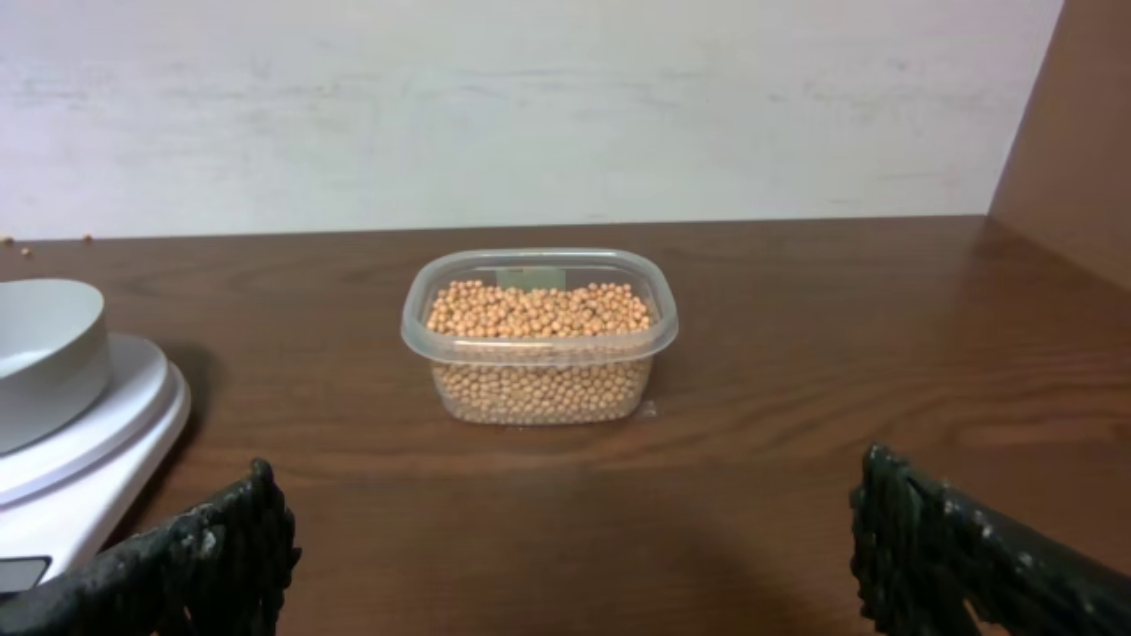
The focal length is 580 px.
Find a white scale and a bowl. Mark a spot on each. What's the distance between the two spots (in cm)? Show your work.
White scale: pixel (76, 476), depth: about 28.6 cm
Bowl: pixel (53, 325), depth: about 33.1 cm
Difference across the image: about 9.1 cm
Depth difference = 33.1 - 28.6 = 4.5 cm
Straight-line distance = sqrt(difference across the image^2 + depth difference^2) = sqrt(9.1^2 + 4.5^2) = 10.2 cm
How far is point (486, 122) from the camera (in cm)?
55.8
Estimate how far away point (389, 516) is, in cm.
29.6
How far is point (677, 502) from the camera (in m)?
0.30
